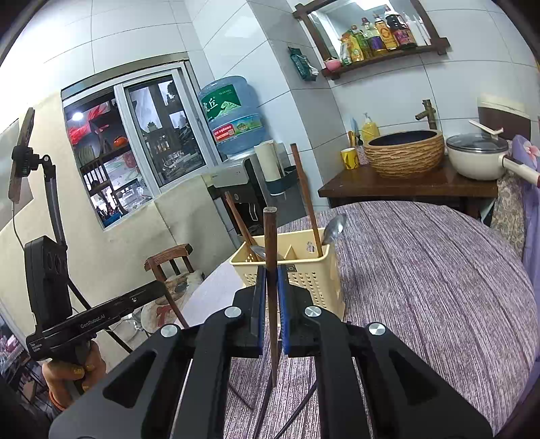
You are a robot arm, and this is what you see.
Camera-to-pixel (358, 346) range in millimetres?
57

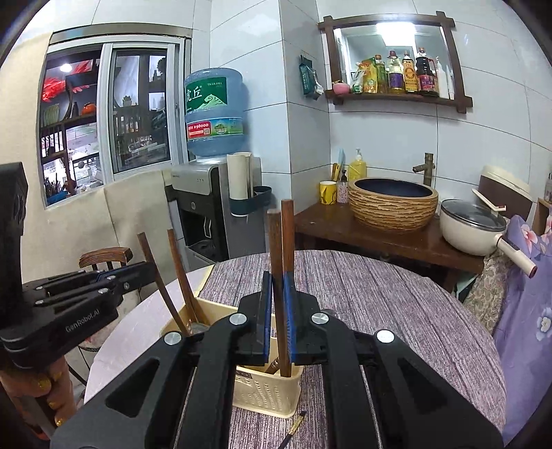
Camera-to-pixel (172, 69) range in millimetres?
761

